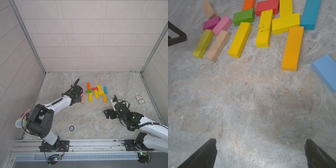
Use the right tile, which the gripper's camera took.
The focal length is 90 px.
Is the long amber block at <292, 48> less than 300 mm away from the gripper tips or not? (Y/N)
Y

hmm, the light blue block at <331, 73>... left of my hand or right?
The side of the gripper that the light blue block at <331, 73> is on is the right.

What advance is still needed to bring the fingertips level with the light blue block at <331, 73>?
Ignoring sideways offset, the light blue block at <331, 73> is ahead of the fingertips along the gripper's pointing direction by 9.3 cm.

